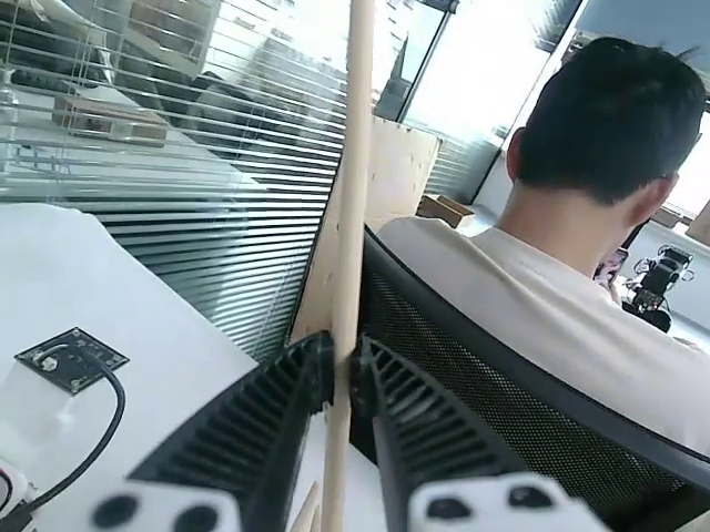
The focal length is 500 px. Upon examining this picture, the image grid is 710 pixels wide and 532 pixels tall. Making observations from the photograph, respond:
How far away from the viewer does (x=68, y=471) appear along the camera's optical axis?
356 mm

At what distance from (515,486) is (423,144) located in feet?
4.206

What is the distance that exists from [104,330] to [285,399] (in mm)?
461

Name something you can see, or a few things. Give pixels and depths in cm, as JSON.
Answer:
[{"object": "single long wooden chopstick", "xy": [357, 166], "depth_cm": 12.6}]

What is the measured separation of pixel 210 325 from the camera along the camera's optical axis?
1.906ft

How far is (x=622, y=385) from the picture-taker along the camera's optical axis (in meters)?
0.481

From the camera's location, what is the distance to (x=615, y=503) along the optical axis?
48.1 cm

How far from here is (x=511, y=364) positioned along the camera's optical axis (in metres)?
0.473

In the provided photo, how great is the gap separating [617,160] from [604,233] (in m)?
0.085

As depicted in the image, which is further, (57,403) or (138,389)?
(138,389)

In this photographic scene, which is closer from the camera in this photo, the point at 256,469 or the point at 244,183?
the point at 256,469

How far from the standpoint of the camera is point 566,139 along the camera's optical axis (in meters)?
0.547

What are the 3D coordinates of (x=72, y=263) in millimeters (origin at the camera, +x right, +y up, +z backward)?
(-334, 4, -573)

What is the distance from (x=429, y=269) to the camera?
575 mm

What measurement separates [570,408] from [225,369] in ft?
1.112

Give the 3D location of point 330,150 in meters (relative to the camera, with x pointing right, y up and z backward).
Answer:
(-0.084, 0.274, -1.178)

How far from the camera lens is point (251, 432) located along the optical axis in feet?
0.313

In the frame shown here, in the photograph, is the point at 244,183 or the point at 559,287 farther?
the point at 244,183
